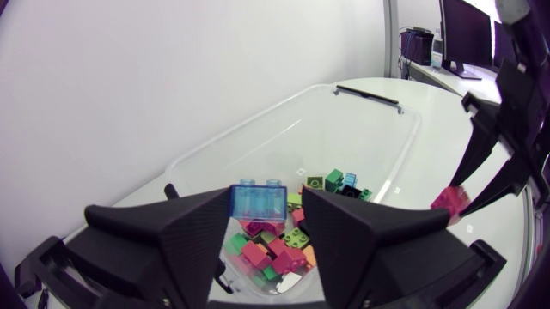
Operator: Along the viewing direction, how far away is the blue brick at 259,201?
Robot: 0.102 metres
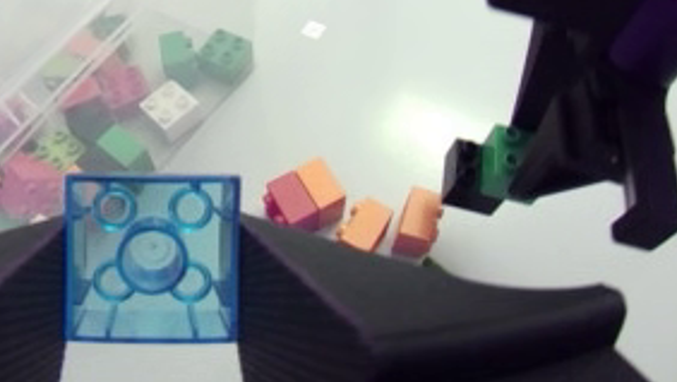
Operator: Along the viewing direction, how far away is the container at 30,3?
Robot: 0.334 metres
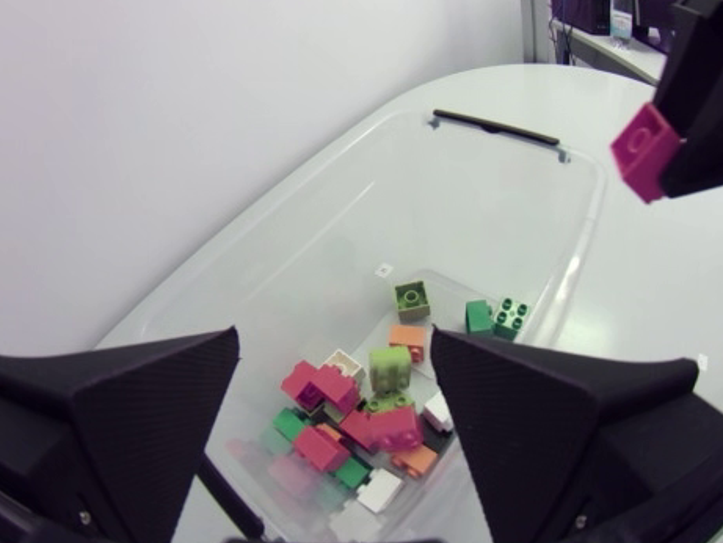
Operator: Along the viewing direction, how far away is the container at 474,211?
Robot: 0.302 metres
